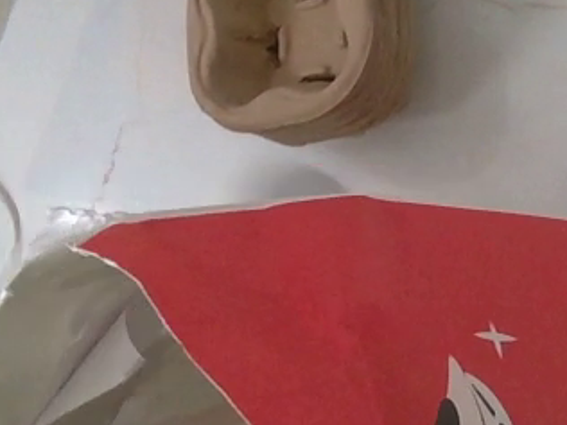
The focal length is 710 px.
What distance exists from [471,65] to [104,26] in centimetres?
31.6

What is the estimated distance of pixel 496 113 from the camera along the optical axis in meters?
0.361

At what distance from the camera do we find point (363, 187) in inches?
16.00

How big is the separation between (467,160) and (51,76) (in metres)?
0.383

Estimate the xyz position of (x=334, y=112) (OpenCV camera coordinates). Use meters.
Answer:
(0.024, -0.046, 0.326)

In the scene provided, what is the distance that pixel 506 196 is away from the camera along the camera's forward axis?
35.1cm

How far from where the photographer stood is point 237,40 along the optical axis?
0.377 metres

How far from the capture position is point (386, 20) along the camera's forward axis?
328 mm

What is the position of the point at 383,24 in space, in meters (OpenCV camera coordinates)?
(0.046, -0.085, 0.321)

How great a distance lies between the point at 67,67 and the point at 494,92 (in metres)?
0.370

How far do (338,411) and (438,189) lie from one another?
0.304 m

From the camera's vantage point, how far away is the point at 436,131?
382 mm

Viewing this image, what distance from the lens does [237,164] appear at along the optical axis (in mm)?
469

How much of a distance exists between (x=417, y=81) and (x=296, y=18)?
0.074 m

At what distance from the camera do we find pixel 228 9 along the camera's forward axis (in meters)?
0.376

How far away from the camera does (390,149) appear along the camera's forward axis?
39.8cm

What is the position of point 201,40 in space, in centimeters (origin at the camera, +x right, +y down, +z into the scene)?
(-4.0, -8.6, 36.8)

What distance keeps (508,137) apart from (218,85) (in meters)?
0.150
